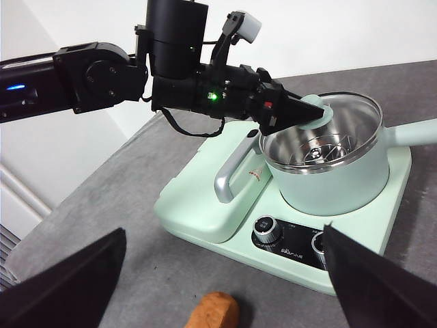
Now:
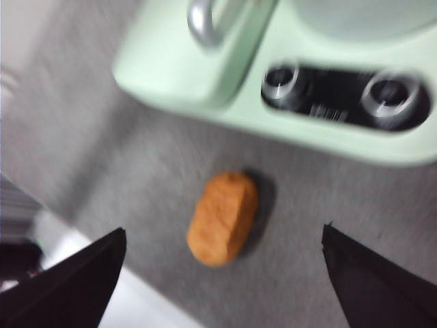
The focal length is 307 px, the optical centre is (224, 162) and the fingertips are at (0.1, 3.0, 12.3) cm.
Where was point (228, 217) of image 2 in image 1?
[215, 323]
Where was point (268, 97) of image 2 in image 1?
[255, 238]
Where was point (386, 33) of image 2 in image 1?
[327, 210]
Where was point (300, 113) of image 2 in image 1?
[274, 251]
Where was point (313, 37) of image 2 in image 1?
[287, 206]
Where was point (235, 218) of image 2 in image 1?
[219, 324]
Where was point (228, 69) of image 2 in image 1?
[233, 216]
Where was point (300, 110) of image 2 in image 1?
[274, 250]
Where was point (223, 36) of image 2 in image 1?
[234, 196]
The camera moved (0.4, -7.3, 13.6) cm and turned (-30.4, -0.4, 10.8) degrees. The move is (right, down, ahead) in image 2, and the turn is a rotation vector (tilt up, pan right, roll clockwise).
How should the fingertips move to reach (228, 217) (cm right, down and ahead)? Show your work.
In image 1: (215, 323)
Lens distortion: small
Corrected for the turn = (215, 323) rotated by (30.4, 0.4, -10.8) degrees = (230, 147)
Shift in y = 147 − 217 = -70 px
Pixels from centre = 147 − 162 = -15 px
Depth = (focal length × move down − pixels from centre × move ahead) / shift = (307 × (-7.3) − (-15) × 13.6) / (-70) = (-2241.1 − (-204)) / (-70) = -2037.1 / (-70) = 29.1 cm
Right of the camera = (x − centre x) × depth / focal length = (228 − 224) × 29.1 / 307 = 0.4 cm
Down from the camera = (y − centre y) × depth / focal length = (217 − 162) × 29.1 / 307 = 5.2 cm
From the fingertips = (right, down, depth) − fingertips = (0.4, 5.2, 29.1) − (0.1, 3.0, 12.3) = (0.3, 2.2, 16.8) cm
Between the fingers? no
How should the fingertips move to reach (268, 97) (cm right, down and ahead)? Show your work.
In image 1: (255, 238)
Lens distortion: small
Corrected for the turn = (255, 238) rotated by (30.4, 0.4, -10.8) degrees = (256, 64)
Shift in y = 64 − 97 = -33 px
Pixels from centre = 64 − 162 = -98 px
Depth = (focal length × move down − pixels from centre × move ahead) / shift = (307 × (-7.3) − (-98) × 13.6) / (-33) = (-2241.1 − (-1332.8)) / (-33) = -908.3 / (-33) = 27.5 cm
Right of the camera = (x − centre x) × depth / focal length = (268 − 224) × 27.5 / 307 = 3.9 cm
Down from the camera = (y − centre y) × depth / focal length = (97 − 162) × 27.5 / 307 = -5.8 cm
From the fingertips = (right, down, depth) − fingertips = (3.9, -5.8, 27.5) − (0.1, 3.0, 12.3) = (3.8, -8.8, 15.2) cm
Between the fingers? no
